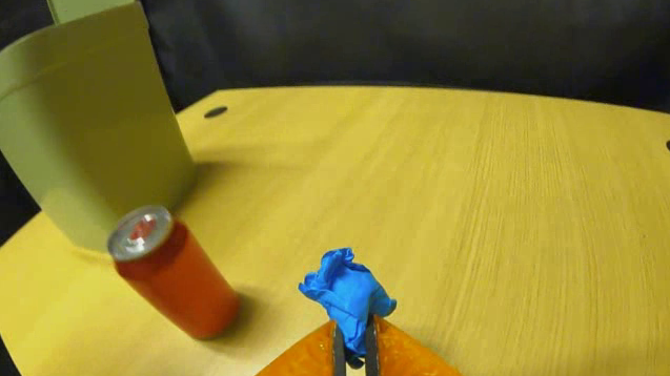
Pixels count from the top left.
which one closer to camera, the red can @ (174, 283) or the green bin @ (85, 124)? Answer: red can
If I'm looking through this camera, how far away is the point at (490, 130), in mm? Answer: 422
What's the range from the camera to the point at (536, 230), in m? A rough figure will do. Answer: 0.26
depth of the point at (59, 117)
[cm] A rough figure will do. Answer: 22
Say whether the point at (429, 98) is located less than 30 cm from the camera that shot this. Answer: no
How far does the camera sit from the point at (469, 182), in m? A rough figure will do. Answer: 0.34
